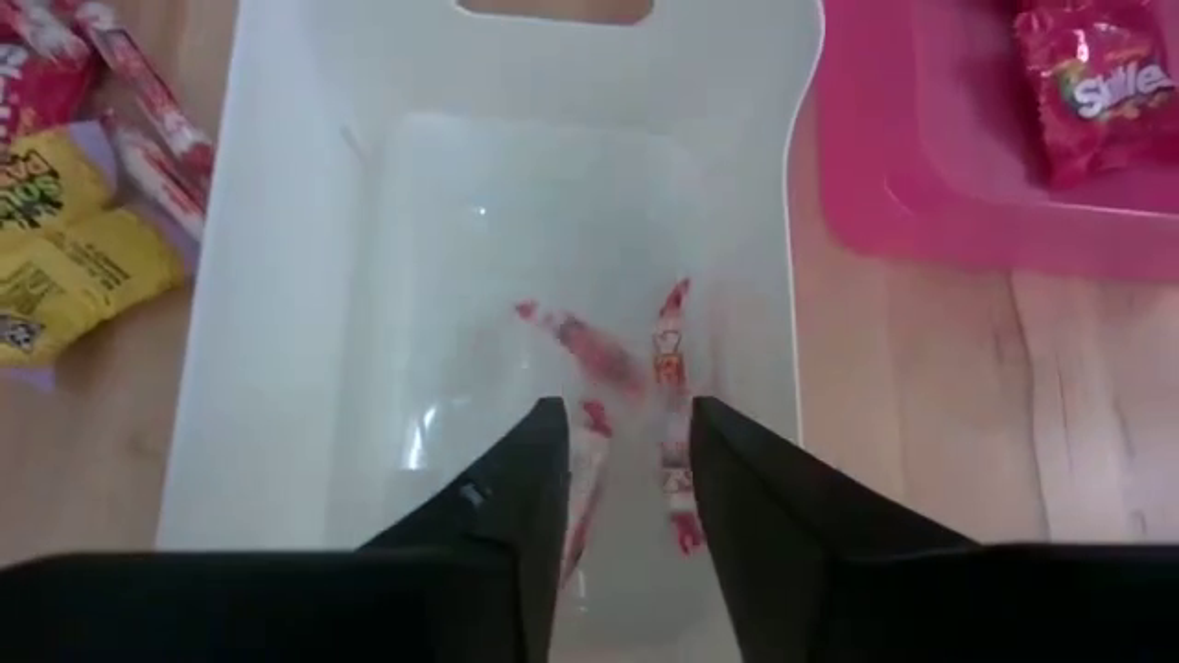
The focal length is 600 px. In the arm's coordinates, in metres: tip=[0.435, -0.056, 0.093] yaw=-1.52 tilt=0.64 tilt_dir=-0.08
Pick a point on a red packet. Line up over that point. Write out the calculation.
Red packet: pixel (1095, 48)
Where the gripper would land: (595, 459)
Offset right in the image ≈ 0.203 m
Offset up in the image ≈ 0.163 m
Image right, in the arm's axes = (cos(yaw), sin(yaw)) = (cos(-1.52), sin(-1.52)) = (0.051, -0.999)
Image up, in the arm's axes = (-sin(yaw), cos(yaw)) = (0.999, 0.051)
Move = offset right · image right + offset up · image up = 0.203 · (0.051, -0.999) + 0.163 · (0.999, 0.051) = (0.173, -0.194) m
New position = tip + move = (0.435, -0.056) + (0.173, -0.194) = (0.608, -0.250) m
Distance to move = √(0.173² + (-0.194)²) = 0.260 m
Lined up before the move (within 0.02 m)? 0.260 ≥ 0.02, so no
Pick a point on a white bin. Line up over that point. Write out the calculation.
White bin: pixel (481, 162)
Where the gripper would land: (595, 459)
Offset right in the image ≈ -0.040 m
Offset up in the image ≈ 0.102 m
Image right, in the arm's axes = (cos(yaw), sin(yaw)) = (cos(-1.52), sin(-1.52)) = (0.051, -0.999)
Image up, in the arm's axes = (-sin(yaw), cos(yaw)) = (0.999, 0.051)
Move = offset right · image right + offset up · image up = -0.040 · (0.051, -0.999) + 0.102 · (0.999, 0.051) = (0.100, 0.045) m
New position = tip + move = (0.435, -0.056) + (0.100, 0.045) = (0.535, -0.011) m
Distance to move = √(0.100² + 0.045²) = 0.110 m
Lined up before the move (within 0.02 m)? 0.110 ≥ 0.02, so no
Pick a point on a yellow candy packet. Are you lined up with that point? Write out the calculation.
Yellow candy packet: pixel (87, 267)
Where the gripper would land: (595, 459)
Offset right in the image ≈ -0.149 m
Offset up in the image ≈ 0.051 m
Image right, in the arm's axes = (cos(yaw), sin(yaw)) = (cos(-1.52), sin(-1.52)) = (0.051, -0.999)
Image up, in the arm's axes = (-sin(yaw), cos(yaw)) = (0.999, 0.051)
Move = offset right · image right + offset up · image up = -0.149 · (0.051, -0.999) + 0.051 · (0.999, 0.051) = (0.043, 0.151) m
New position = tip + move = (0.435, -0.056) + (0.043, 0.151) = (0.478, 0.095) m
Distance to move = √(0.043² + 0.151²) = 0.157 m
Lined up (within 0.02 m)? 0.157 ≥ 0.02, so no
